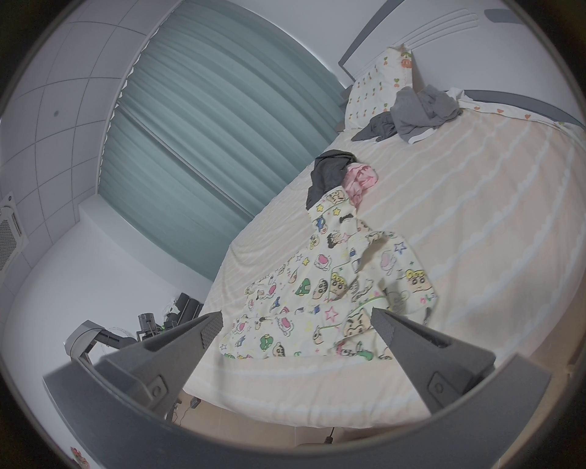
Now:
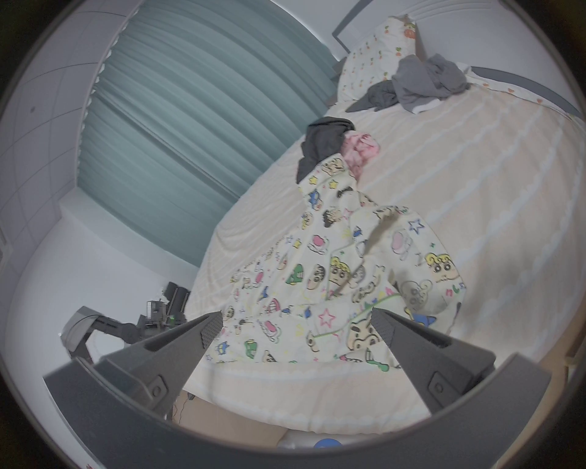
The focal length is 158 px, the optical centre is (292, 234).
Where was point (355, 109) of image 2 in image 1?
[359, 138]
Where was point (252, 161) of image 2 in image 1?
[265, 182]
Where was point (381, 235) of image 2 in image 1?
[373, 255]
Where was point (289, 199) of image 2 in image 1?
[300, 222]
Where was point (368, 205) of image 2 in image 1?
[363, 230]
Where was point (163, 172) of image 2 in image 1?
[182, 189]
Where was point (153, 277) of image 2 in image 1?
[165, 287]
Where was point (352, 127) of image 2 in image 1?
[355, 159]
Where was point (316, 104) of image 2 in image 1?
[325, 130]
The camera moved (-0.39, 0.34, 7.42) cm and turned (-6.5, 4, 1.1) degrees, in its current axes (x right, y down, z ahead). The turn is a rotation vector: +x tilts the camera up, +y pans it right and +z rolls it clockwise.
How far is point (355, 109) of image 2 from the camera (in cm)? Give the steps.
Match in image 1: (359, 138)
Lens distortion: too large to triangulate
Depth ≈ 60.2 cm
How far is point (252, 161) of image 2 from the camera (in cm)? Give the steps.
Match in image 1: (265, 182)
Lens distortion: small
With the camera's turn undone = (265, 182) rotated by (6.5, -4, -1.1) degrees = (251, 161)
Shift in x = 251 - 252 = -1 px, too small to triangulate
Depth ≈ 148.3 cm
